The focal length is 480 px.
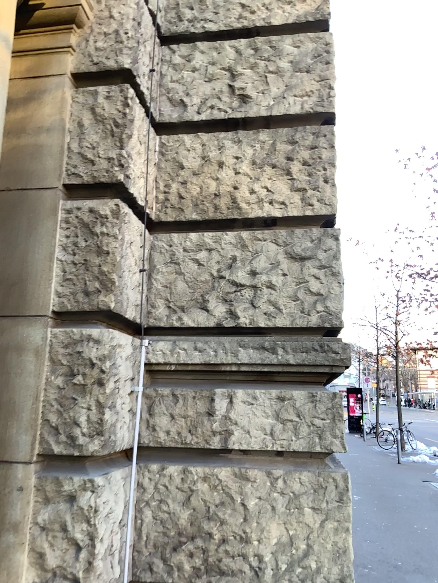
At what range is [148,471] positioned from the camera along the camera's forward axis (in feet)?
6.57

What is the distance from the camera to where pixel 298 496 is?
189 centimetres

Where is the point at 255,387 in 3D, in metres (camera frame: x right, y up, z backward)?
(0.16, -0.43, -2.02)

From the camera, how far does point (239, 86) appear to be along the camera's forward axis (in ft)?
7.83

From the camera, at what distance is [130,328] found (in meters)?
1.98

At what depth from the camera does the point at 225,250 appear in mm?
2195

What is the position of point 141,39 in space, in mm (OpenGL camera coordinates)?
(-365, 1176, -2309)

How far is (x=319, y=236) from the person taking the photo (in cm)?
216

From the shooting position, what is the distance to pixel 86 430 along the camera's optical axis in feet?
5.58

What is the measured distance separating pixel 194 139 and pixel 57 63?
680 mm

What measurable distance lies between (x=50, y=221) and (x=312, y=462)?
1423 mm

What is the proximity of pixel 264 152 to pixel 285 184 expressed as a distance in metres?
0.19

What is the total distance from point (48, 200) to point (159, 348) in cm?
76

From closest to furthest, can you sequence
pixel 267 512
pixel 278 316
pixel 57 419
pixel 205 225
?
1. pixel 57 419
2. pixel 267 512
3. pixel 278 316
4. pixel 205 225

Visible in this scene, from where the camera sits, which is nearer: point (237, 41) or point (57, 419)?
point (57, 419)

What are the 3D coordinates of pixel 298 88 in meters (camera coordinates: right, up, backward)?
(0.39, 0.94, -2.32)

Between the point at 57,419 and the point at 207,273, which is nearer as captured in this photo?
the point at 57,419

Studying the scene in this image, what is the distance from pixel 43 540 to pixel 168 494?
524mm

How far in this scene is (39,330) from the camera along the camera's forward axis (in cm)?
178

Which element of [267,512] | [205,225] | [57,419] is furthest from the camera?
[205,225]

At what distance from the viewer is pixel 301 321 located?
2066mm

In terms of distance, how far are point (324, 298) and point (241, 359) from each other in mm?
436

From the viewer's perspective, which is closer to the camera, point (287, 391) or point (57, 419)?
point (57, 419)
